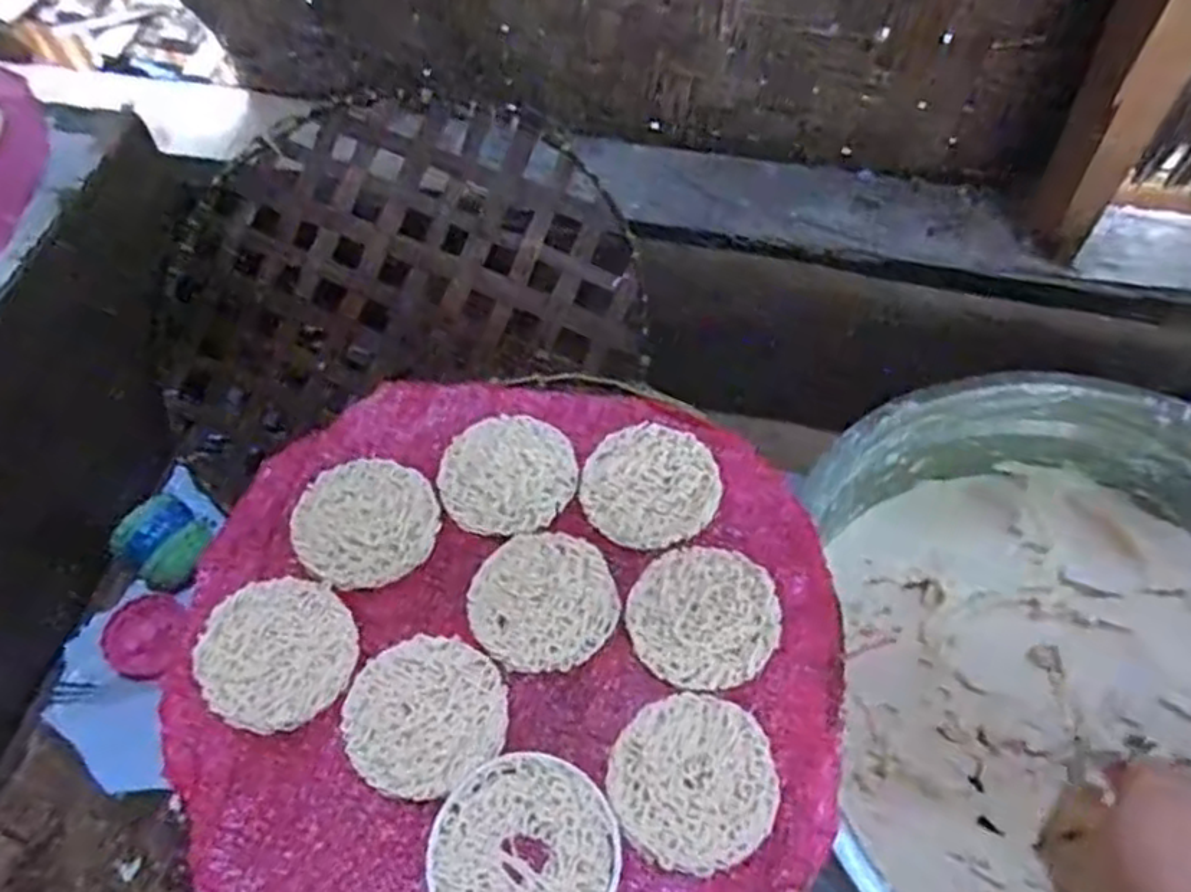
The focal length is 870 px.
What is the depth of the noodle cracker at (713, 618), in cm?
46.2
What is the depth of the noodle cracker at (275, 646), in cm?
45.0
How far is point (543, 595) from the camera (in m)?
0.467
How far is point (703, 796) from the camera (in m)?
0.412
